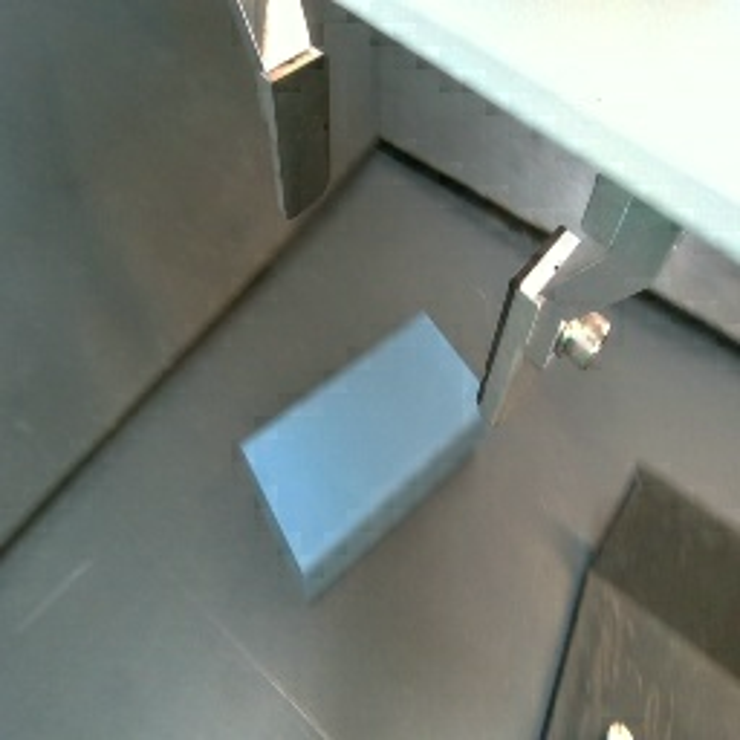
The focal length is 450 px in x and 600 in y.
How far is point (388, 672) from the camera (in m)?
0.178
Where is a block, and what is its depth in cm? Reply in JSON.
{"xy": [345, 463], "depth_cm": 18.4}
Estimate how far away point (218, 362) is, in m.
0.241
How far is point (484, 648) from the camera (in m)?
0.184
